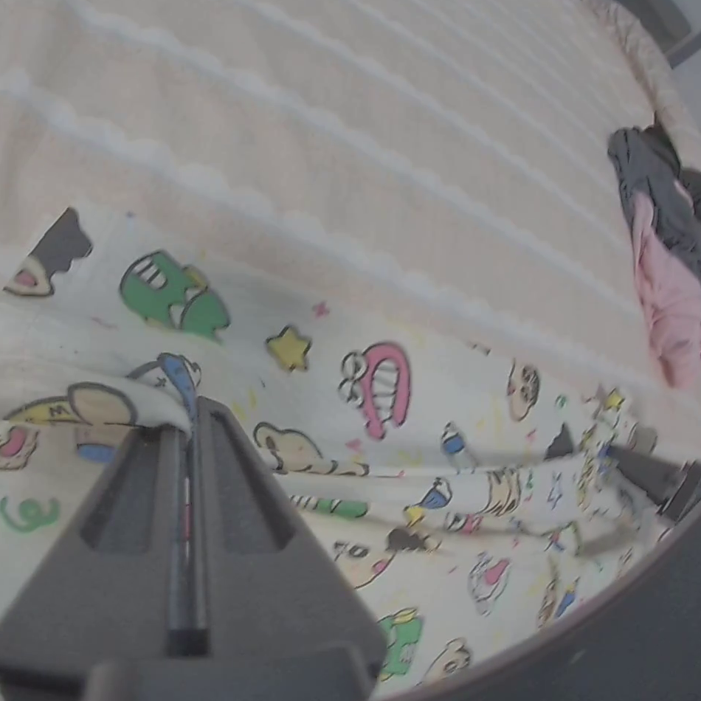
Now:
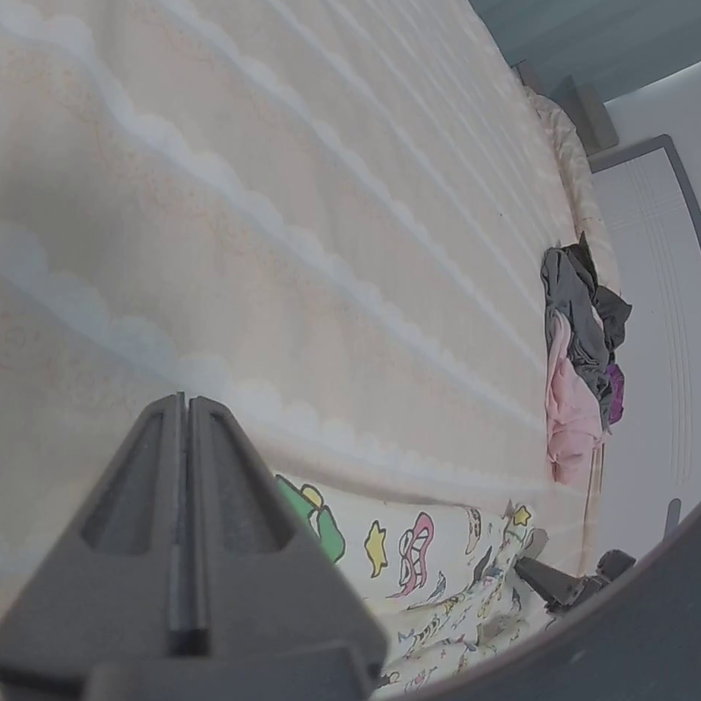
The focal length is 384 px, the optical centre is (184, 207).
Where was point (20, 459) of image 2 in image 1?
[12, 198]
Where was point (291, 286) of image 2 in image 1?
[232, 106]
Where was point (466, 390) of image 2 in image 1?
[494, 233]
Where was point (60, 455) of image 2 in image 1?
[39, 197]
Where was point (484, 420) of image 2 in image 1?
[531, 273]
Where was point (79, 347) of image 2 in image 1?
[55, 134]
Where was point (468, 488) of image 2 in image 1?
[519, 341]
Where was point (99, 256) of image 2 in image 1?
[71, 87]
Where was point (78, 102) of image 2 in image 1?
[57, 13]
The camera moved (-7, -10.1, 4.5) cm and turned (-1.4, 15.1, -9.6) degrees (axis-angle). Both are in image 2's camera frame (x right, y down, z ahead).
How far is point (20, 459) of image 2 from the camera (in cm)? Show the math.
In image 1: (12, 198)
Lens distortion: too large to triangulate
Depth by eye ≈ 9.8 cm
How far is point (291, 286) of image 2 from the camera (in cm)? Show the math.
In image 1: (232, 106)
Lens distortion: small
With the camera's turn undone = (232, 106) rotated by (1.4, -15.1, 9.6) degrees = (148, 97)
Shift in y = 97 - 286 = -189 px
Pixels from centre = 97 - 207 = -110 px
Depth = (focal length * move down - pixels from centre * move ahead) / shift = (384 * (-10.1) - (-110) * 4.5) / (-189) = (-3878.4 - (-495)) / (-189) = -3383.4 / (-189) = 17.9 cm
